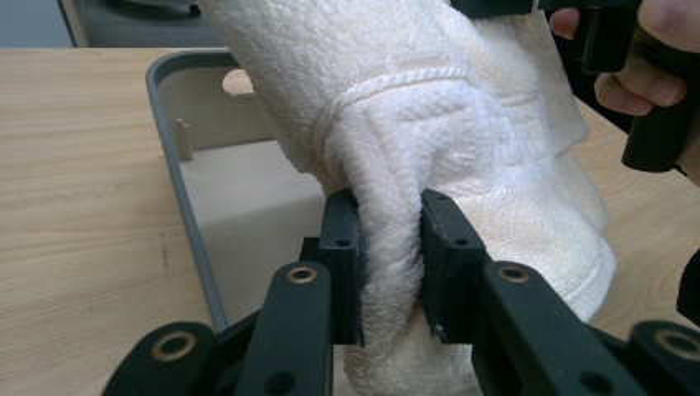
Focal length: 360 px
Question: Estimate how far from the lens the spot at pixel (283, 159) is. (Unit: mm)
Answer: That's 329 mm.

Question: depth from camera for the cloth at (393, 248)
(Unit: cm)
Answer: Depth: 9.0 cm.

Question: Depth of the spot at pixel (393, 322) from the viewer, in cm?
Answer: Roughly 9.1 cm from the viewpoint.

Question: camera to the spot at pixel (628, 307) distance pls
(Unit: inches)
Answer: It's roughly 12.2 in from the lens.

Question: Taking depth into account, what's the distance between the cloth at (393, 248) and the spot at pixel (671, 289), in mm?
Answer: Roughly 389 mm in a straight line.

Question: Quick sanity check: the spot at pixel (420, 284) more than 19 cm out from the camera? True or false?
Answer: False

